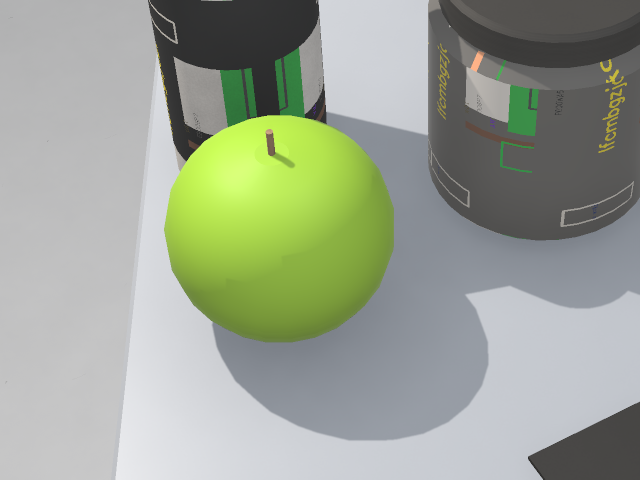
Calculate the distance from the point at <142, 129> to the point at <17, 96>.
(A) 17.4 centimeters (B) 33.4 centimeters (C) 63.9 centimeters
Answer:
A
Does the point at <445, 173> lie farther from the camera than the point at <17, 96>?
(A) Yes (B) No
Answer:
B
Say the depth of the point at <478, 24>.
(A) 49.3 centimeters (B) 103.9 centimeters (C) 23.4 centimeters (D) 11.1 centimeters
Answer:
A
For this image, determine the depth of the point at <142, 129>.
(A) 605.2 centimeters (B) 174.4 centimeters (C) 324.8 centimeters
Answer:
B
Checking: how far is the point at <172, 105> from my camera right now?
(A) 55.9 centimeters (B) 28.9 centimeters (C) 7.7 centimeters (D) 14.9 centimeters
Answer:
A
